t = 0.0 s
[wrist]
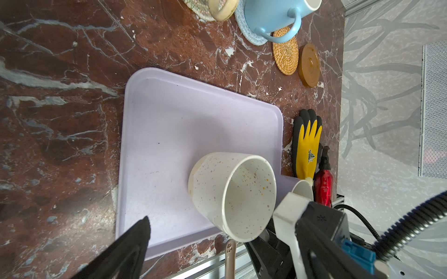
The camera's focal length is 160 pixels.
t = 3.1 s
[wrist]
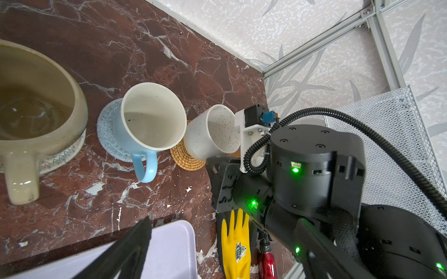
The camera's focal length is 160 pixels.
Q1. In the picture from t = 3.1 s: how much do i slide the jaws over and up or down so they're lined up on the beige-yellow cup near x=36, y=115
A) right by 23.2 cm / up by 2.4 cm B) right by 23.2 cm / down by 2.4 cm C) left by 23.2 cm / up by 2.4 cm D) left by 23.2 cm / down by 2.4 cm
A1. C)

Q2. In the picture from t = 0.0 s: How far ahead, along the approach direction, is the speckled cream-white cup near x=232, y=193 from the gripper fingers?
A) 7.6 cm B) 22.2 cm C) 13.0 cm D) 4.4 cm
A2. C)

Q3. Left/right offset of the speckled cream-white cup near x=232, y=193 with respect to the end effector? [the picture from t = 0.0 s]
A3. Right by 1.8 cm

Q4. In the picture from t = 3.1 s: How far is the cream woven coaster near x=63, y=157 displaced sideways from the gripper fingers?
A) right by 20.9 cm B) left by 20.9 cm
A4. B)

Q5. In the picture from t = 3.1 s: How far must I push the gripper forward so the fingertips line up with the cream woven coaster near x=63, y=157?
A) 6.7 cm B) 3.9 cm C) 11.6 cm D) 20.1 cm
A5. C)

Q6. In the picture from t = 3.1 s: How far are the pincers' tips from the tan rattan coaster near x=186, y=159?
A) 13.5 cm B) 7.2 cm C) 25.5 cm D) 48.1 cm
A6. C)

